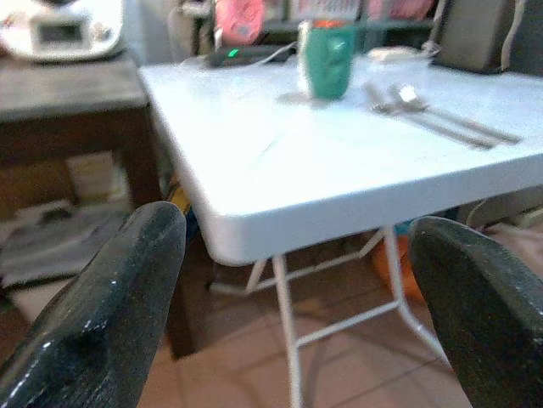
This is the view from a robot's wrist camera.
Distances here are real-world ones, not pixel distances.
the spot at pixel (265, 20) / the spot at pixel (516, 299) distance = 39.3 inches
how much farther the spot at pixel (438, 288) is than the spot at pixel (516, 299) = 1.0 inches
closest to lens, the spot at pixel (347, 76) or the spot at pixel (272, 32) = the spot at pixel (347, 76)
measured depth of the spot at pixel (339, 36) = 17.3 inches
the spot at pixel (114, 64) z distance from camera = 32.1 inches
